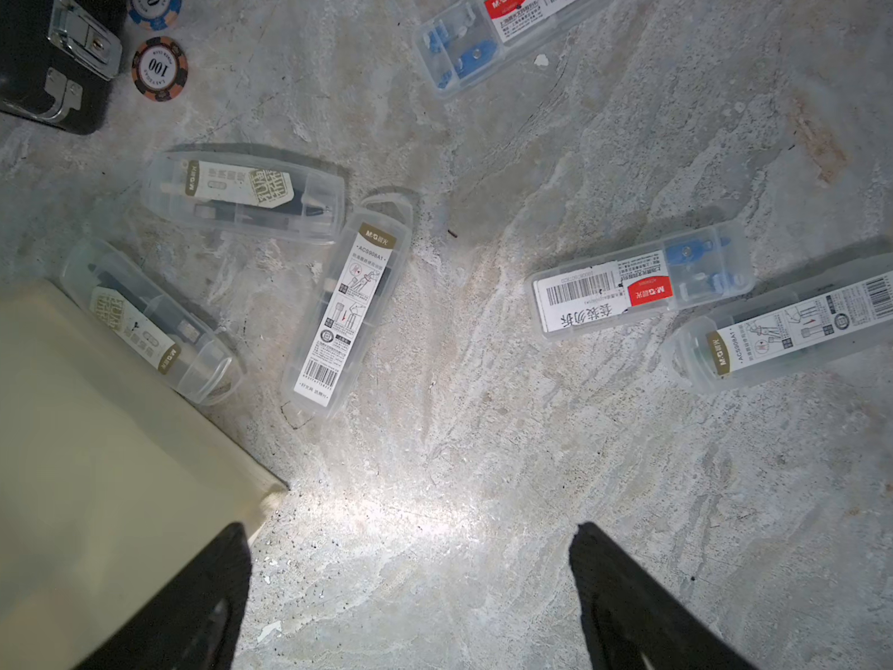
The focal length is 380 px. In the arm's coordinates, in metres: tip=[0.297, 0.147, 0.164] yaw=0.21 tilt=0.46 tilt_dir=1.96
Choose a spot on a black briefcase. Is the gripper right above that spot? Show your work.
Black briefcase: pixel (20, 57)
Going straight down, the gripper lands at: (424, 410)
Error right in the picture ≈ -0.226 m
Error up in the picture ≈ 0.193 m
Picture right, in the arm's axes = (cos(yaw), sin(yaw)) = (cos(0.21), sin(0.21)) = (0.978, 0.208)
Picture up, in the arm's axes = (-sin(yaw), cos(yaw)) = (-0.208, 0.978)
Move = error right × picture right + error up × picture up = -0.226 × (0.978, 0.208) + 0.193 × (-0.208, 0.978) = (-0.261, 0.142) m
Target = tip + move = (0.297, 0.147) + (-0.261, 0.142) = (0.036, 0.289) m
Distance to move = √((-0.261)² + 0.142²) = 0.297 m
Lined up (within 0.02 m)? 0.297 ≥ 0.02, so no
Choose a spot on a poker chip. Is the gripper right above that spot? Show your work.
Poker chip: pixel (161, 68)
Going straight down, the gripper lands at: (424, 410)
Error right in the picture ≈ -0.185 m
Error up in the picture ≈ 0.222 m
Picture right, in the arm's axes = (cos(yaw), sin(yaw)) = (cos(0.21), sin(0.21)) = (0.978, 0.208)
Picture up, in the arm's axes = (-sin(yaw), cos(yaw)) = (-0.208, 0.978)
Move = error right × picture right + error up × picture up = -0.185 × (0.978, 0.208) + 0.222 × (-0.208, 0.978) = (-0.227, 0.179) m
Target = tip + move = (0.297, 0.147) + (-0.227, 0.179) = (0.070, 0.326) m
Distance to move = √((-0.227)² + 0.179²) = 0.289 m
Lined up (within 0.02 m)? 0.289 ≥ 0.02, so no
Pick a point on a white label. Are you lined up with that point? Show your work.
White label: pixel (846, 310)
Going straight down, the gripper lands at: (424, 410)
Error right in the picture ≈ 0.248 m
Error up in the picture ≈ 0.063 m
Picture right, in the arm's axes = (cos(yaw), sin(yaw)) = (cos(0.21), sin(0.21)) = (0.978, 0.208)
Picture up, in the arm's axes = (-sin(yaw), cos(yaw)) = (-0.208, 0.978)
Move = error right × picture right + error up × picture up = 0.248 × (0.978, 0.208) + 0.063 × (-0.208, 0.978) = (0.229, 0.113) m
Target = tip + move = (0.297, 0.147) + (0.229, 0.113) = (0.526, 0.260) m
Distance to move = √(0.229² + 0.113²) = 0.255 m
Lined up (within 0.02 m)? 0.255 ≥ 0.02, so no
